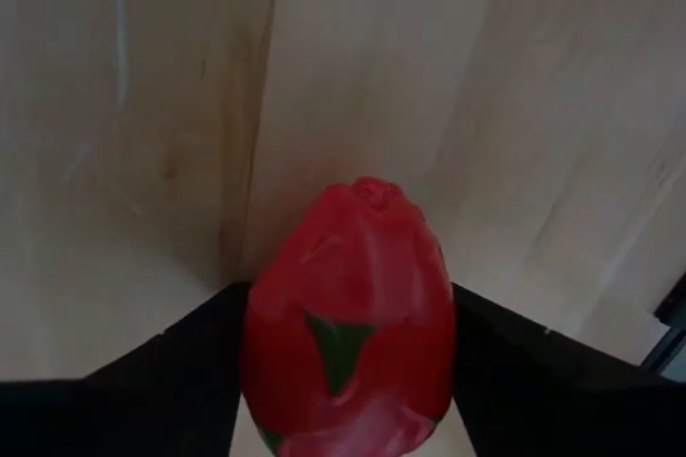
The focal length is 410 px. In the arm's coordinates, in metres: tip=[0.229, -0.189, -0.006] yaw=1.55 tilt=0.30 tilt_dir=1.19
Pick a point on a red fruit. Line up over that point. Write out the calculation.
Red fruit: pixel (347, 316)
Going straight down, the gripper lands at: (342, 303)
Offset right in the image: about -0.011 m
Offset up in the image: about 0.021 m, after correcting for the viewing angle (in raw pixels, the point is below the landing spot)
Image right, in the arm's axes = (cos(yaw), sin(yaw)) = (cos(1.55), sin(1.55)) = (0.021, 1.000)
Image up, in the arm's axes = (-sin(yaw), cos(yaw)) = (-1.000, 0.021)
Move = offset right * image right + offset up * image up = -0.011 * (0.021, 1.000) + 0.021 * (-1.000, 0.021) = (-0.021, -0.011) m
Goal = tip + move = (0.229, -0.189) + (-0.021, -0.011) = (0.208, -0.200) m
Length of the move = sqrt((-0.021)^2 + (-0.011)^2) = 0.024 m
Already lined up (within 0.02 m)? 0.024 >= 0.02, so no
